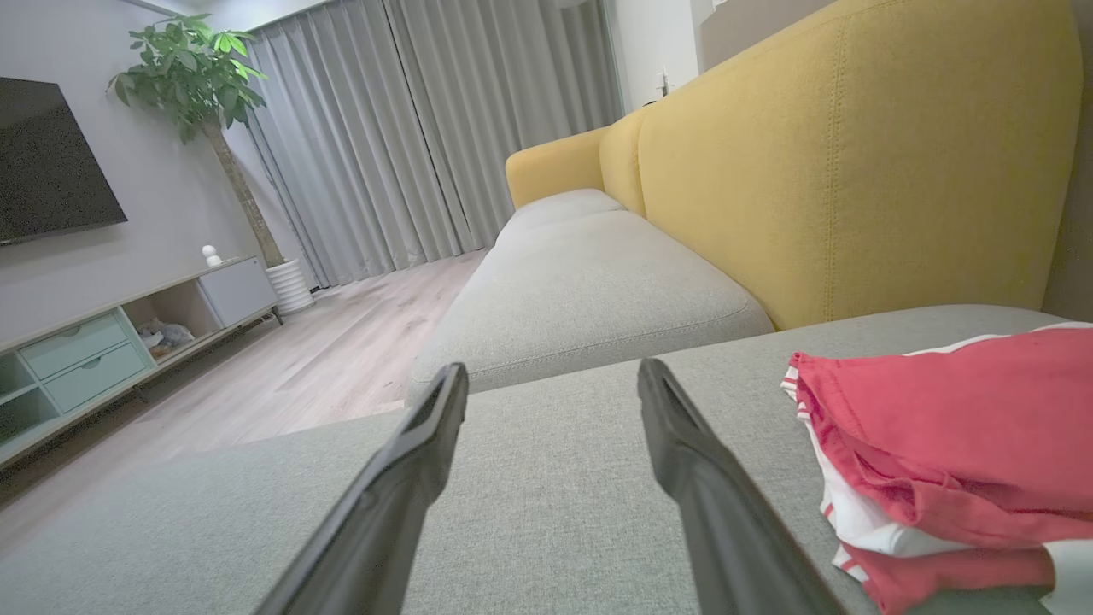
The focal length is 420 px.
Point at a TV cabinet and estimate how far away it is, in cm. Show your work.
Position in the image: (103, 342)
Opposite edges: (99, 308), (140, 385)
Size in pixels = sqrt((140 - 99)^2 + (385 - 308)^2) = 87 px
Real size: about 36.9 cm
Distance = focal length * real size / size in pixels = 420 * 36.9 / 87 = 178.1 cm
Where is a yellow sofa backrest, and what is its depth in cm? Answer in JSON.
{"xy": [837, 161], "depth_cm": 45.4}
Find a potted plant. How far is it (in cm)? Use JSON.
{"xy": [206, 76], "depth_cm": 249.2}
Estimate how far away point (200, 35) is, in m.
2.508
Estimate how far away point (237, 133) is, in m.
3.248
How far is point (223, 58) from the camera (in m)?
2.575
